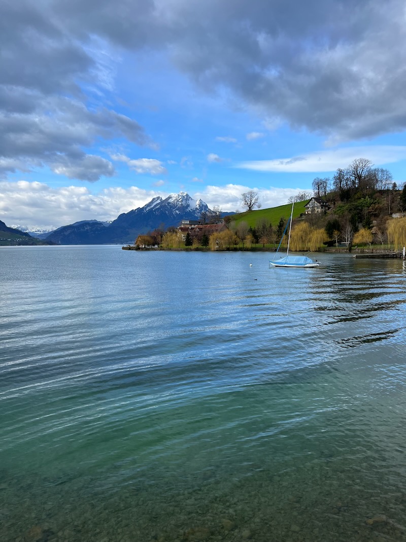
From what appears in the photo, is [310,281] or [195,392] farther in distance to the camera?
[310,281]

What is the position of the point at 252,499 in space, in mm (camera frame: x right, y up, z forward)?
(811, -3734, 5930)

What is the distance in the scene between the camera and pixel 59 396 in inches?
407

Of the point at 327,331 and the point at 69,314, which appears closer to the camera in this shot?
the point at 327,331

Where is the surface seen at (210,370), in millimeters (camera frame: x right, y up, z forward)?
(255, -3454, 12562)

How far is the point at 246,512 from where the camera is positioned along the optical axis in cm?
563

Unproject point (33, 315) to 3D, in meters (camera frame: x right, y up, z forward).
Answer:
(-10.81, -2.85, 23.11)

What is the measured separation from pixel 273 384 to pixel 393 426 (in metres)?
3.61

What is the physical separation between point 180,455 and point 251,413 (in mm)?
2497

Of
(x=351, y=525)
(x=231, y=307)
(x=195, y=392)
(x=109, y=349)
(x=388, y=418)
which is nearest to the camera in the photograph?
(x=351, y=525)

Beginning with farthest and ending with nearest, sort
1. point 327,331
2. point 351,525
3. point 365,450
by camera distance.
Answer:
point 327,331 > point 365,450 > point 351,525

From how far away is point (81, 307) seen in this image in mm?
26156

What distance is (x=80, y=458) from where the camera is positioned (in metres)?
7.28

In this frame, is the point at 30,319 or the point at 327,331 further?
the point at 30,319

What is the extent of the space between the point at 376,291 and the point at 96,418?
3040 centimetres

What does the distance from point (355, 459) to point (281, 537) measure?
8.71 feet

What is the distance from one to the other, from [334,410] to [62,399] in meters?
7.34

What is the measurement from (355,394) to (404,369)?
319 centimetres

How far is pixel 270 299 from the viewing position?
2959 cm

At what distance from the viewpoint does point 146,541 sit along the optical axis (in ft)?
16.7

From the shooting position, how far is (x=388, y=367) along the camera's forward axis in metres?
12.4

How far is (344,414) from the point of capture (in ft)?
29.2

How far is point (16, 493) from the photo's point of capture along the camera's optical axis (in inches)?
246
